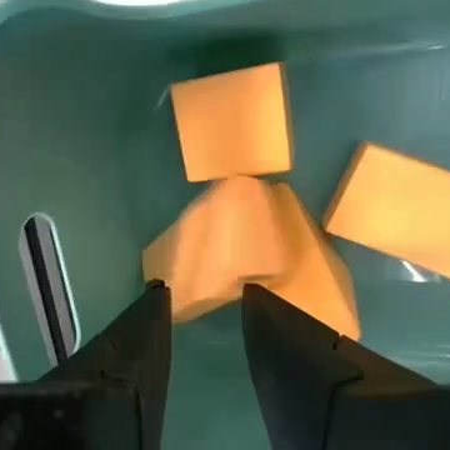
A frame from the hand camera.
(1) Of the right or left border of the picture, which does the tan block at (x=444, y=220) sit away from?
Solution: left
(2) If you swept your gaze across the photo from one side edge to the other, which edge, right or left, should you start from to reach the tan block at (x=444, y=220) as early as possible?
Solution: right
